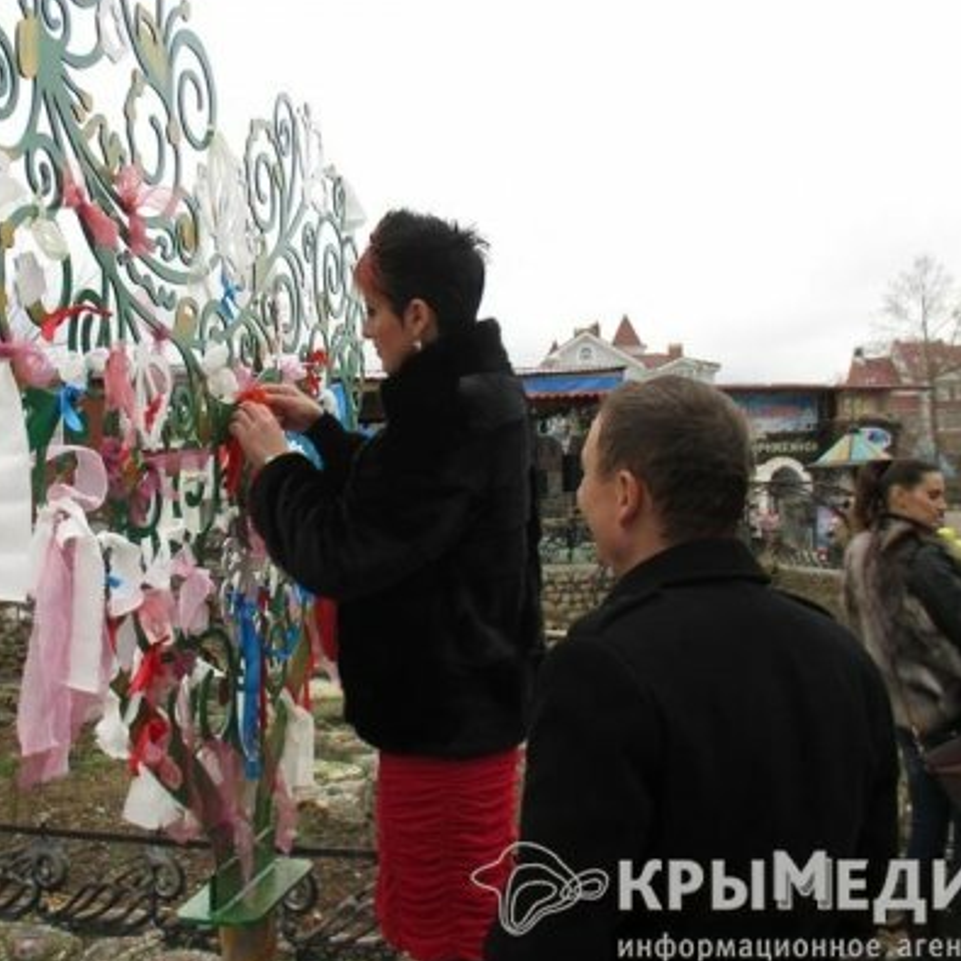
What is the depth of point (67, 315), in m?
1.760
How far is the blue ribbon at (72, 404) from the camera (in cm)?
176.4
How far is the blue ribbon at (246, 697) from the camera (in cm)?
225.0
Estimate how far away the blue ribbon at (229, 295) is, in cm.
227.9
